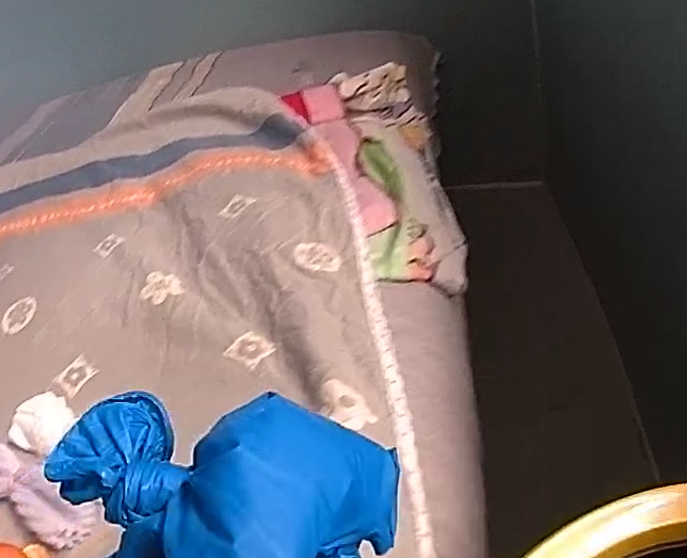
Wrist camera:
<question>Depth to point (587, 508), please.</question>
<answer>Depth: 90.5 centimeters.</answer>
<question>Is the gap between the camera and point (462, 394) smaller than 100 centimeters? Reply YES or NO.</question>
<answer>YES</answer>
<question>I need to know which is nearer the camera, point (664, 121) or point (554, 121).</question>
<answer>Point (664, 121), by the look of it.</answer>
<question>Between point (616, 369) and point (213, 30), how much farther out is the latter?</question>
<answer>Roughly 48.8 centimeters farther from the camera.</answer>
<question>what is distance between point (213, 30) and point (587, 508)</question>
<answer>I'd say 140.8 centimeters.</answer>
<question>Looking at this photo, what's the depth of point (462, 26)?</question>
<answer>The depth is 158.1 centimeters.</answer>
